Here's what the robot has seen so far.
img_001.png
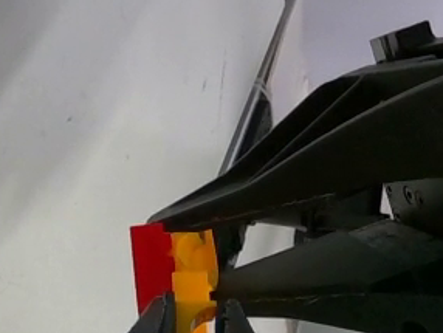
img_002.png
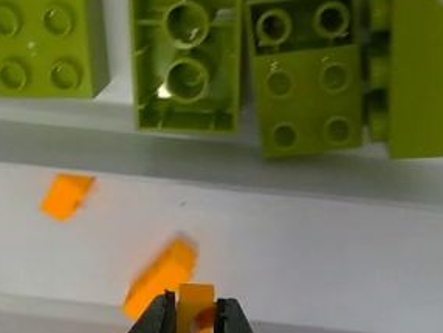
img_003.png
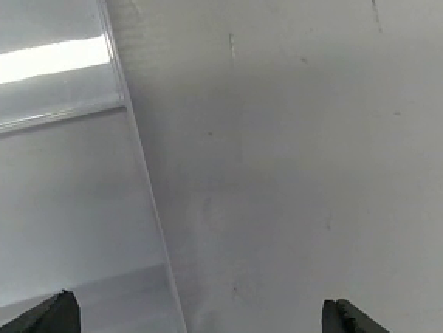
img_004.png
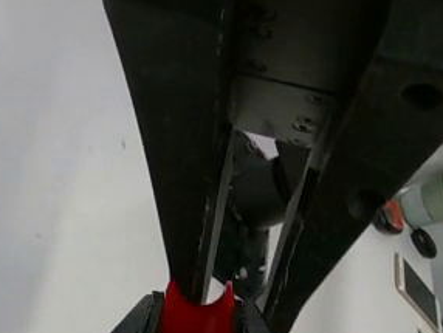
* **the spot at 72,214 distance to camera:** 0.440 meters.
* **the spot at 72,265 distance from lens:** 0.419 meters.
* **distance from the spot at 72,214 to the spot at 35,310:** 0.084 meters.
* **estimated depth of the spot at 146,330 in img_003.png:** 0.257 meters.
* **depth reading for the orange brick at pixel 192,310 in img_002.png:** 0.153 meters.
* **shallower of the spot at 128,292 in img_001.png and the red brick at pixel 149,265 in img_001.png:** The red brick at pixel 149,265 in img_001.png.
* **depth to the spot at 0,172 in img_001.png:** 0.241 meters.
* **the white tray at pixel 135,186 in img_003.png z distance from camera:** 0.250 meters.
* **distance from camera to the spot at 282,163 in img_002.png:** 0.194 meters.
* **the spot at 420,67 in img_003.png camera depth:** 0.271 meters.
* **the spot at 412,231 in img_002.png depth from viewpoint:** 0.219 meters.
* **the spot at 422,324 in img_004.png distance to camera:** 0.950 meters.
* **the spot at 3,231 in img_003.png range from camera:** 0.242 meters.
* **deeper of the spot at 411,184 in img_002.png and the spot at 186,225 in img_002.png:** The spot at 186,225 in img_002.png.
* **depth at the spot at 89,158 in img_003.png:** 0.245 meters.
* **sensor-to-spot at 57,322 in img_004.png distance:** 0.388 meters.
